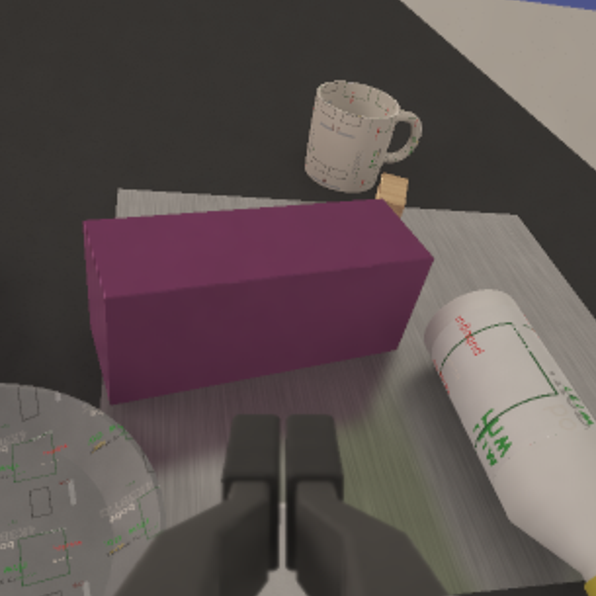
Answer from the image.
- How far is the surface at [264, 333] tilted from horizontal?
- 90°
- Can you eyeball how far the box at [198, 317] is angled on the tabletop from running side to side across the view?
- 23°
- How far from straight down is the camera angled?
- 51°
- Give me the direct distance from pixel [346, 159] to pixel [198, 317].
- 296 mm
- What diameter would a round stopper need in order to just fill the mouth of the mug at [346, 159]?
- 76 mm
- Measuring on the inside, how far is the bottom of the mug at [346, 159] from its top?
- 71 mm
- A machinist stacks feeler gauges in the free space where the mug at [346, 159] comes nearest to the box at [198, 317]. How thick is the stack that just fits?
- 149 mm
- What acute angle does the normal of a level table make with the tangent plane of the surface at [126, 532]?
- 52°
